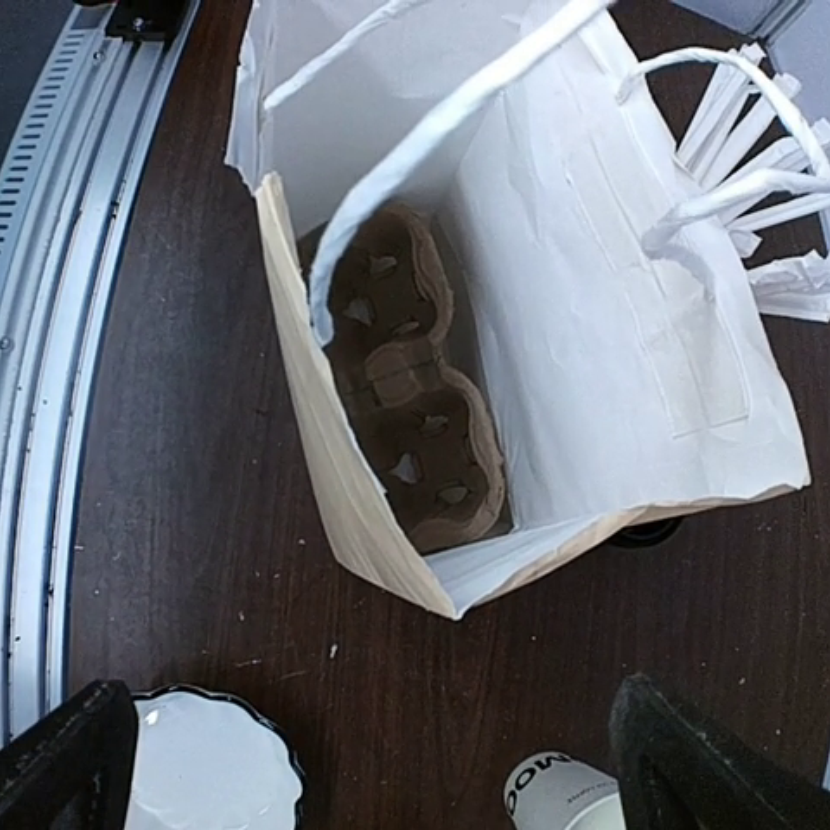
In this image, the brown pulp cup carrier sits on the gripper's right.
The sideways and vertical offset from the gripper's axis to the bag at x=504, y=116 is 6.3 cm to the right and 11.5 cm up.
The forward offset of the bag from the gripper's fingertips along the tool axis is 22.1 cm.
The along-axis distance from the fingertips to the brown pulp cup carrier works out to 28.9 cm.
